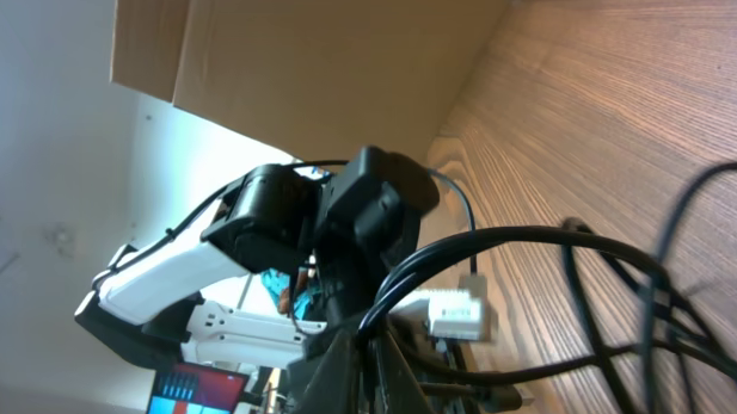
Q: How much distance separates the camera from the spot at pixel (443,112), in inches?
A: 35.2 inches
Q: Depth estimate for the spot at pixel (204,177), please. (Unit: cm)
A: 256.5 centimetres
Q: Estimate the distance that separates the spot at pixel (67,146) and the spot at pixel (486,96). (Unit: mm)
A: 2698 millimetres
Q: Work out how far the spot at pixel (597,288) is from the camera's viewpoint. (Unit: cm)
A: 37.5 centimetres
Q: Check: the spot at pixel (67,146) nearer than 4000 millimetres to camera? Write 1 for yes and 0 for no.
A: 1
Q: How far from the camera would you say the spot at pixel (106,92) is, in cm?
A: 226.4 centimetres
